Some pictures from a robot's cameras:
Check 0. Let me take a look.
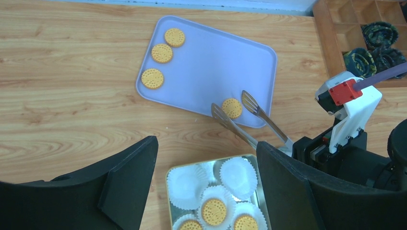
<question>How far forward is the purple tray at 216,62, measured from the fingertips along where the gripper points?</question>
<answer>342 mm.</answer>
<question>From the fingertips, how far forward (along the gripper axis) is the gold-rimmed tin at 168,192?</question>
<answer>55 mm.</answer>
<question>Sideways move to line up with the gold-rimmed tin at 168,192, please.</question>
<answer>Left 72 mm.</answer>
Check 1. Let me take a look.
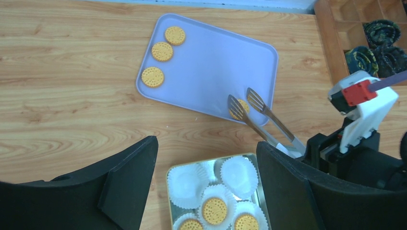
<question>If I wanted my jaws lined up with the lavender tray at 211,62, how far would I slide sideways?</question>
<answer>Right 4 mm.</answer>
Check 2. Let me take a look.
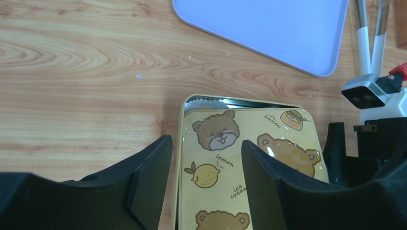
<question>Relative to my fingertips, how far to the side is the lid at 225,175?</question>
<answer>Right 22 mm.</answer>
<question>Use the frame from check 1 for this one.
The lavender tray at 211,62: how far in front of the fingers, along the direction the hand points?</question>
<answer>335 mm.</answer>
